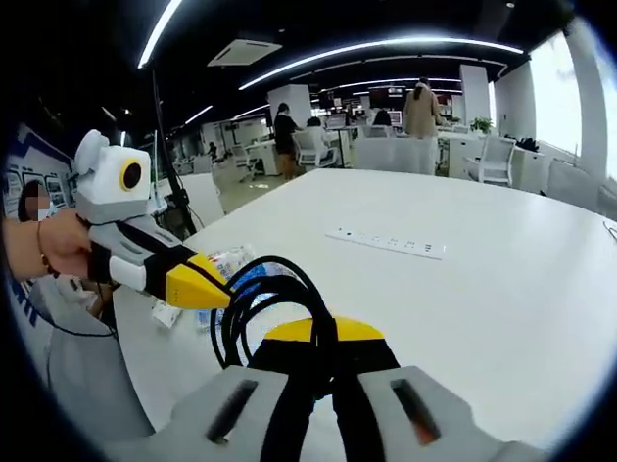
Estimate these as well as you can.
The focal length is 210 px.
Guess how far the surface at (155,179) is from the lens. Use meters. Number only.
0.513

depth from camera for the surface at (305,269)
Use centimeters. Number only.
42.7

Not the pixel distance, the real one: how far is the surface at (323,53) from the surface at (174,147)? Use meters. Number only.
4.414

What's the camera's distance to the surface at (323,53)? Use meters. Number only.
3.127

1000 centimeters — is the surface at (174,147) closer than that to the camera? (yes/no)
Yes

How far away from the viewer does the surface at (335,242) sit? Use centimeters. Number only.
49.6

